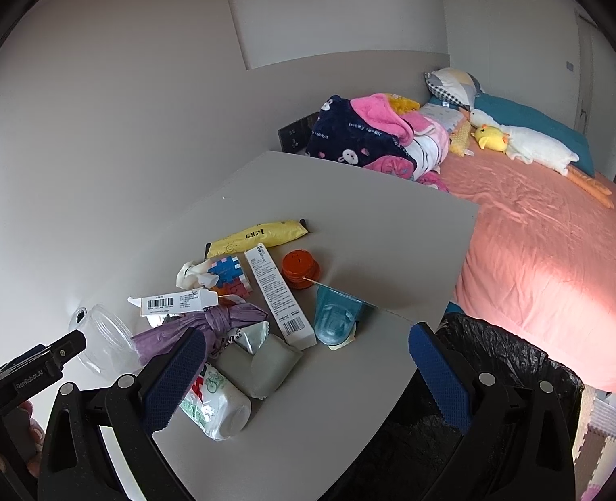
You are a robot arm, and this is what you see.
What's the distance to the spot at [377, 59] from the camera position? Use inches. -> 30.5in
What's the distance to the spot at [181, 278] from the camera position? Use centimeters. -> 29.8cm
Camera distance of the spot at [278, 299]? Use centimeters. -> 24.5cm
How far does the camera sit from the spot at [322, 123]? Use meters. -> 0.584m
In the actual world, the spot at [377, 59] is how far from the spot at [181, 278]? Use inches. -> 42.0in
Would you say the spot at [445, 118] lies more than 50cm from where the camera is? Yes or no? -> Yes
